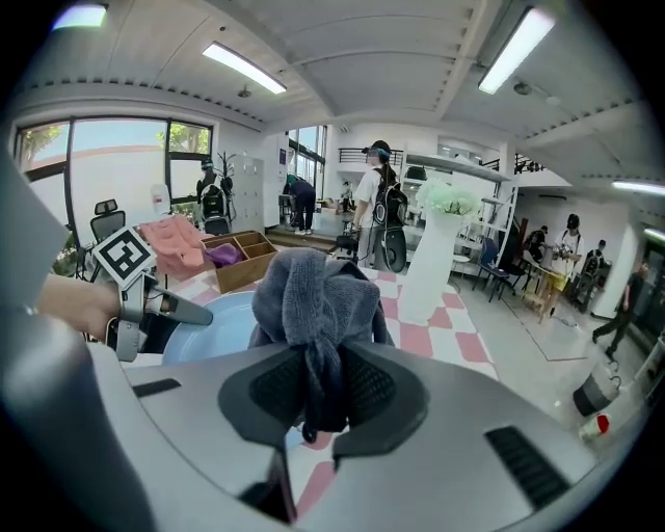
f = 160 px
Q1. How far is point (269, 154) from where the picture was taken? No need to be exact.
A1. Around 351 cm.

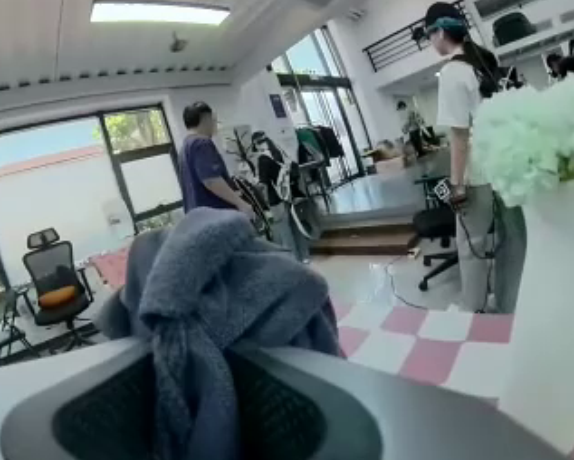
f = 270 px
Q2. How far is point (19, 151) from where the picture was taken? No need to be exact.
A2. Around 203 cm.

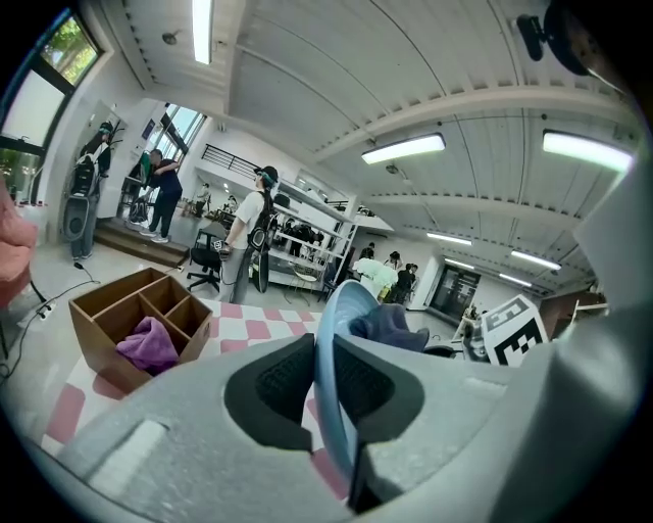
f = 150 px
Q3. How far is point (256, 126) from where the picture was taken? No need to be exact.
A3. Around 224 cm.

